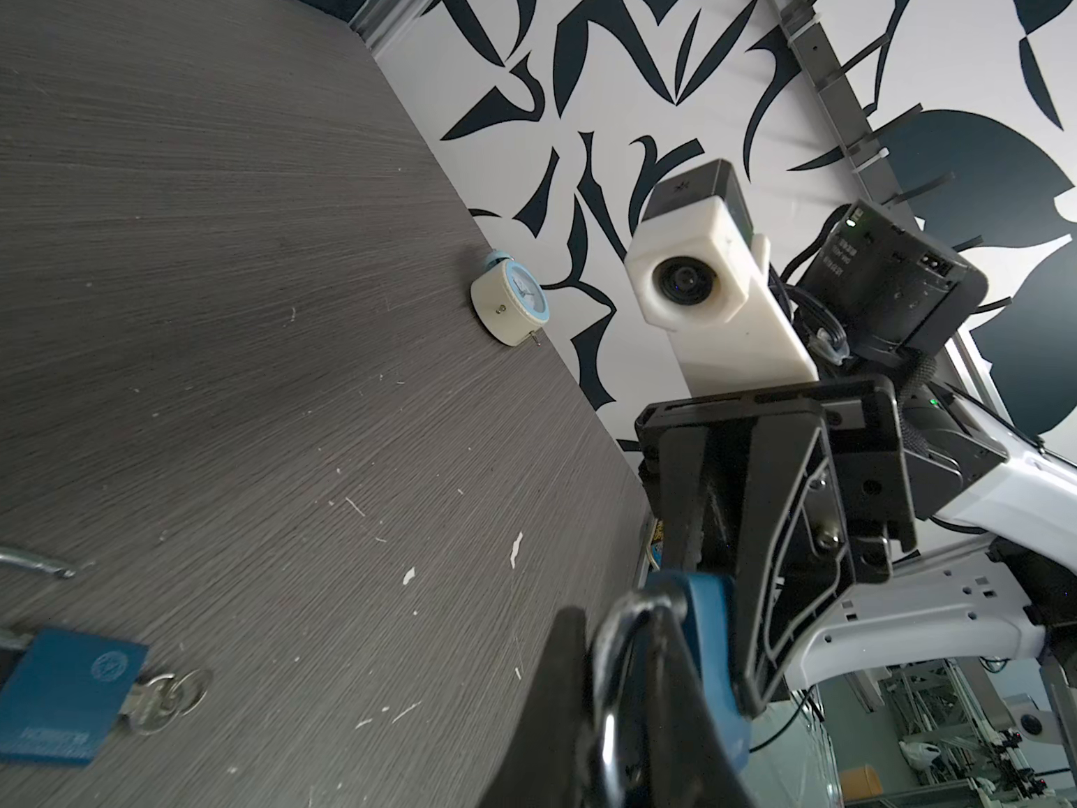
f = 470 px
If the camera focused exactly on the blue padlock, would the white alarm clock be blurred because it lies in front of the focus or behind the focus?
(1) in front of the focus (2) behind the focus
2
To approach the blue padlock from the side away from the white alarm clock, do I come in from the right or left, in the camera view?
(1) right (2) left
2
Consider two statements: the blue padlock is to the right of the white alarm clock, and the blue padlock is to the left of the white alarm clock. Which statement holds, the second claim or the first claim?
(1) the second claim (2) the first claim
1
